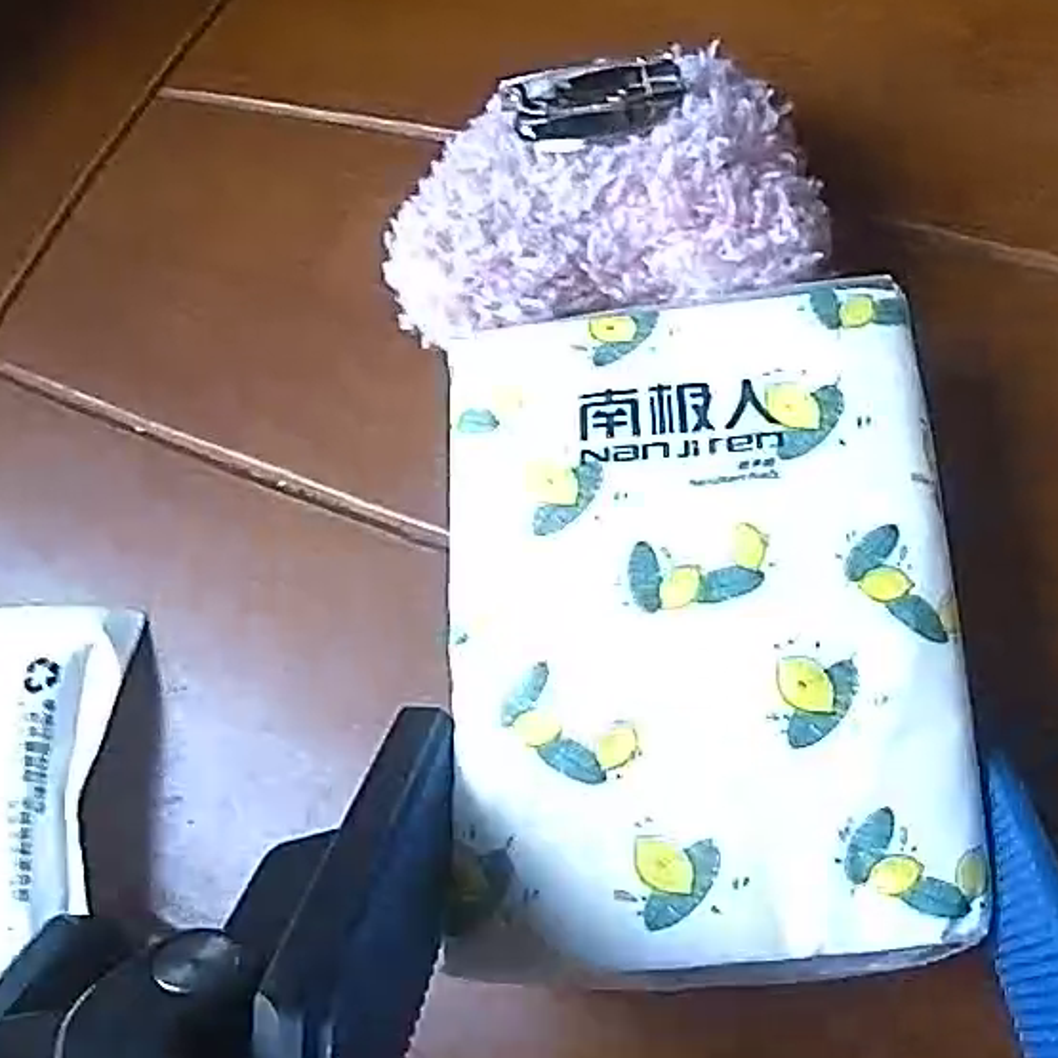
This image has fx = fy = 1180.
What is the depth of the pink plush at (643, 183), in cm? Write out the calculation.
Real size ≈ 5.4 cm
Opposite edges: (389, 228), (798, 156)
Size in pixels = √((798 − 389)² + (228 − 156)²) = 415 px
Depth = focal length × real size ÷ size in pixels = 1180 × 5.4 ÷ 415 = 15.4 cm
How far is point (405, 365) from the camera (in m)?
0.168
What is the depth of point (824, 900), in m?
0.103
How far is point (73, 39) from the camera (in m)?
0.228
